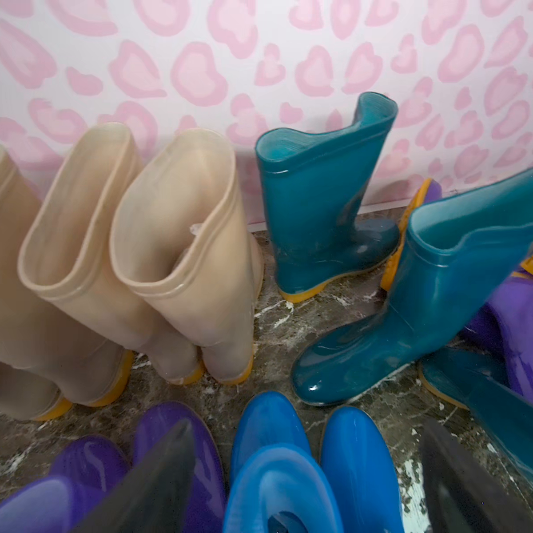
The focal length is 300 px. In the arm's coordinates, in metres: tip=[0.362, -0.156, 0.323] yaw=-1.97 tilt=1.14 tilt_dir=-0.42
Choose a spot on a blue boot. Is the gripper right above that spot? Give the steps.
Blue boot: pixel (357, 465)
Going straight down, the gripper lands at: (292, 493)
Error right in the picture: about 0.069 m
Error up in the picture: about 0.020 m
Picture right, in the arm's axes = (cos(yaw), sin(yaw)) = (cos(-1.97), sin(-1.97)) = (-0.389, -0.921)
Picture up, in the arm's axes = (-sin(yaw), cos(yaw)) = (0.921, -0.389)
Move = error right * picture right + error up * picture up = 0.069 * (-0.389, -0.921) + 0.020 * (0.921, -0.389) = (-0.008, -0.071) m
Target = tip + move = (0.362, -0.156) + (-0.008, -0.071) = (0.354, -0.227) m
Distance to move = sqrt((-0.008)^2 + (-0.071)^2) = 0.071 m
Lined up (within 0.02 m)? 0.071 >= 0.02, so no
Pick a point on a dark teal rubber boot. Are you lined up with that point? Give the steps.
Dark teal rubber boot: pixel (476, 232)
Going straight down, the gripper lands at: (292, 493)
Error right in the picture: about 0.114 m
Error up in the picture: about 0.118 m
Picture right, in the arm's axes = (cos(yaw), sin(yaw)) = (cos(-1.97), sin(-1.97)) = (-0.389, -0.921)
Picture up, in the arm's axes = (-sin(yaw), cos(yaw)) = (0.921, -0.389)
Move = error right * picture right + error up * picture up = 0.114 * (-0.389, -0.921) + 0.118 * (0.921, -0.389) = (0.064, -0.151) m
Target = tip + move = (0.362, -0.156) + (0.064, -0.151) = (0.426, -0.307) m
Distance to move = sqrt(0.064^2 + (-0.151)^2) = 0.164 m
Lined up (within 0.02 m)? 0.164 >= 0.02, so no
